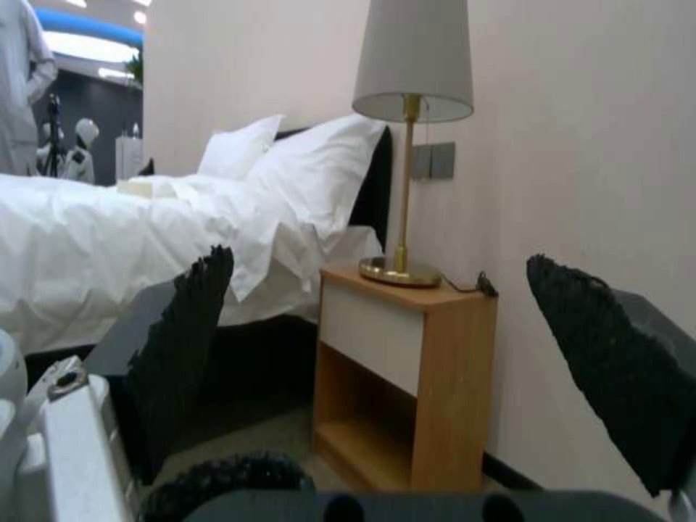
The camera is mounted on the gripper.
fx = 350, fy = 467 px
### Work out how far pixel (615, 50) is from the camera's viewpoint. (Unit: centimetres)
That's 83.3 centimetres.

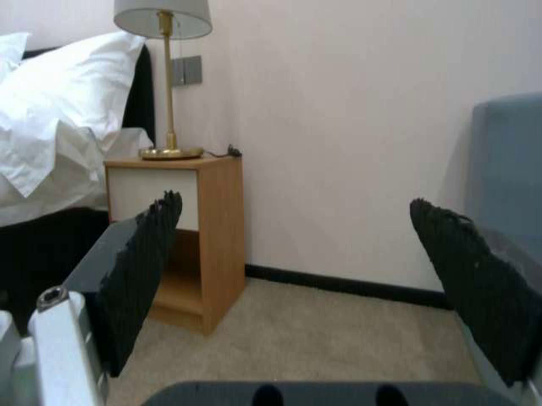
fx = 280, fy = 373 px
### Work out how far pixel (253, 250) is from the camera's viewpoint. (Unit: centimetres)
That's 125.5 centimetres.

